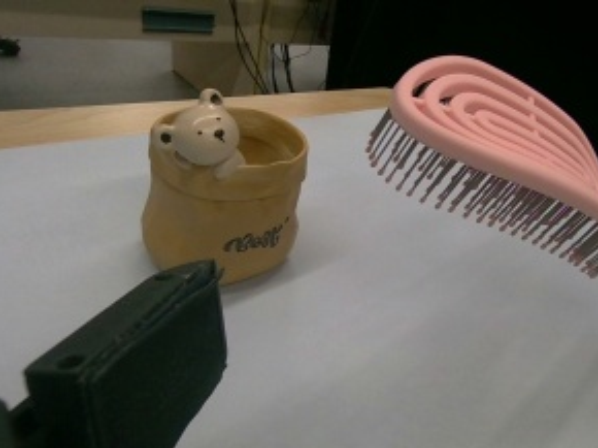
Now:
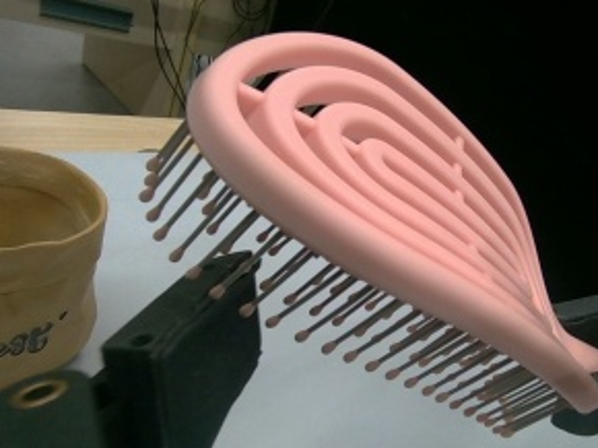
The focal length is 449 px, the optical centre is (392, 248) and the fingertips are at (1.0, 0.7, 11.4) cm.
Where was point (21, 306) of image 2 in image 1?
[269, 209]
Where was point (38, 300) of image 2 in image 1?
[276, 205]
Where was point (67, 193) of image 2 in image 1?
[272, 136]
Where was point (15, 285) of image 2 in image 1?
[267, 192]
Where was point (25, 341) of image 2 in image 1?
[269, 237]
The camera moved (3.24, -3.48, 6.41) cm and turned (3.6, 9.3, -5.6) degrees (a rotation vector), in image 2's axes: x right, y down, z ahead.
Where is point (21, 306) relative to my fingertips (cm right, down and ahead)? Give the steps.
Same point in image 1: (269, 209)
Lens distortion: small
Without the rotation = (269, 209) rotated by (-3.6, -9.3, 5.6) degrees = (190, 220)
Parallax in x = 190 - 21 = 169 px
Pixels from centre = 190 - 392 = -202 px
Depth = (focal length × move right - pixels from centre × move ahead) / parallax = (449 × 3.24 - (-202) × 6.41) / 169 = (1454.76 - (-1294.82)) / 169 = 2749.58 / 169 = 16.3 cm
Right of the camera = (x - centre x) × depth / focal length = (21 - 392) × 16.3 / 449 = -13.5 cm
Down from the camera = (y - centre y) × depth / focal length = (306 - 248) × 16.3 / 449 = 2.1 cm
From the fingertips = (right, down, depth) - fingertips = (-13.5, 2.1, 16.3) - (1.0, 0.7, 11.4) = (-14.5, 1.4, 4.9) cm
Between the fingers? no
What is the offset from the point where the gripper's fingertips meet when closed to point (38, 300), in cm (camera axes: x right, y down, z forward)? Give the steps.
Same point in image 1: (276, 205)
Lens distortion: small
Without the rotation = (276, 205) rotated by (-3.6, -9.3, 5.6) degrees = (199, 216)
Parallax in x = 199 - 38 = 161 px
Pixels from centre = 199 - 392 = -193 px
Depth = (focal length × move right - pixels from centre × move ahead) / parallax = (449 × 3.24 - (-193) × 6.41) / 161 = (1454.76 - (-1237.13)) / 161 = 2691.89 / 161 = 16.7 cm
Right of the camera = (x - centre x) × depth / focal length = (38 - 392) × 16.7 / 449 = -13.2 cm
Down from the camera = (y - centre y) × depth / focal length = (300 - 248) × 16.7 / 449 = 1.9 cm
From the fingertips = (right, down, depth) - fingertips = (-13.2, 1.9, 16.7) - (1.0, 0.7, 11.4) = (-14.2, 1.2, 5.3) cm
Between the fingers? no
